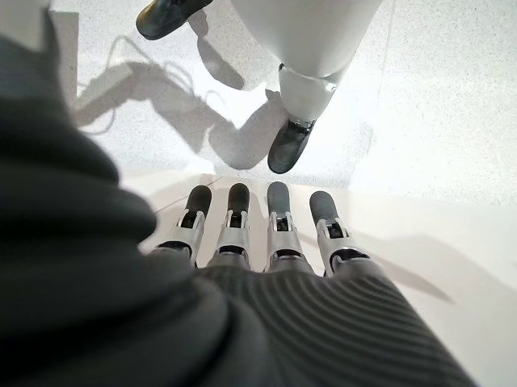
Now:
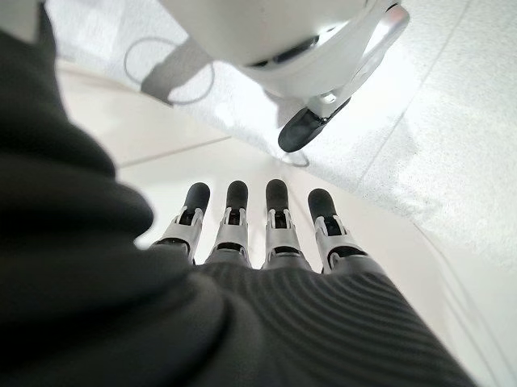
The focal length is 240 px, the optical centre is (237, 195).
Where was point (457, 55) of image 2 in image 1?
[403, 38]
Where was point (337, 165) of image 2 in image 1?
[334, 170]
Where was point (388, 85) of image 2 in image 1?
[353, 81]
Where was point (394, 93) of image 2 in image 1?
[361, 87]
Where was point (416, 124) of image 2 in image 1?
[393, 108]
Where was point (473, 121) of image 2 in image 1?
[443, 89]
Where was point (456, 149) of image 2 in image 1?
[439, 118]
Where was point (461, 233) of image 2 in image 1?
[481, 196]
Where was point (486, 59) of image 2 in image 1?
[430, 33]
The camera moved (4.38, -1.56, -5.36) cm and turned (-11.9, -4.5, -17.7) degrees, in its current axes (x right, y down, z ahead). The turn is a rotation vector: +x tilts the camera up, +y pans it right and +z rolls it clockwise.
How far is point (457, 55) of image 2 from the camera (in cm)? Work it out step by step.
Same point in image 1: (403, 38)
Lens distortion: too large to triangulate
Estimated depth ≈ 40.5 cm
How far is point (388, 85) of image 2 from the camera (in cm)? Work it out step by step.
Same point in image 1: (353, 81)
Lens distortion: small
Corrected for the turn = (353, 81) rotated by (11.9, 4.5, 17.7) degrees = (436, 59)
Disparity in x = 436 − 388 = 48 px
Pixels from centre = 436 − 237 = 199 px
Depth = (focal length × move right − pixels from centre × move ahead) ÷ disparity = (240 × 4.38 − 199 × (-5.36)) ÷ 48 = (1051.2 − (-1066.64)) ÷ 48 = 2117.84 ÷ 48 = 44.1 cm
